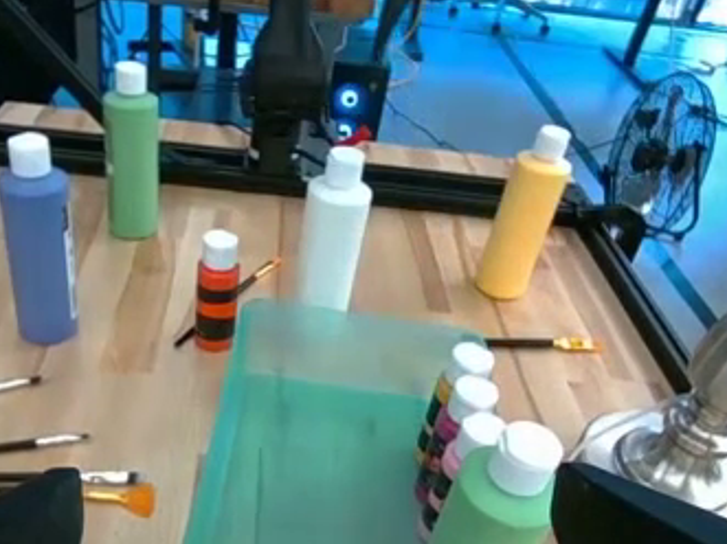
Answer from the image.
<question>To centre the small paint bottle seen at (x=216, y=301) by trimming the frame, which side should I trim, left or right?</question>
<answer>right</answer>
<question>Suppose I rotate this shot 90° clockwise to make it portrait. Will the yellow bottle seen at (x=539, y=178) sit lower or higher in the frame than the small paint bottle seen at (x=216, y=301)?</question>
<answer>lower</answer>
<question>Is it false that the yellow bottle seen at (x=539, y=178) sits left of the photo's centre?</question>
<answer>yes</answer>
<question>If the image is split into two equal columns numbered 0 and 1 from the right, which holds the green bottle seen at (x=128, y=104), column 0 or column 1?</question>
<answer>column 1</answer>
